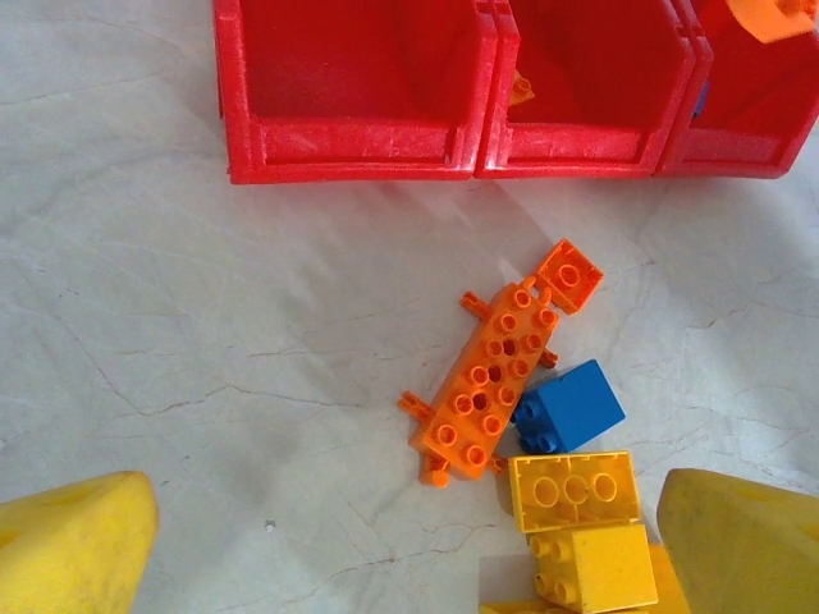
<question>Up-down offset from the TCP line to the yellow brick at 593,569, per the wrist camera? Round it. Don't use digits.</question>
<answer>Five inches down.</answer>
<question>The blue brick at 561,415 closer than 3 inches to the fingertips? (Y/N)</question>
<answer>N.</answer>
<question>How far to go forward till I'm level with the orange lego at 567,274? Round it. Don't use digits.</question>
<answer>Eight inches.</answer>
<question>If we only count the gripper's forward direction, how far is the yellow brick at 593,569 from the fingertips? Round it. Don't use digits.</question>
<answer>Three inches.</answer>
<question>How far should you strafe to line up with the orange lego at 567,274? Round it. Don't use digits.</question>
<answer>Four inches to the right.</answer>
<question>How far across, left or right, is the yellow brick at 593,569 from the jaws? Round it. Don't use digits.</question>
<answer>Three inches to the right.</answer>
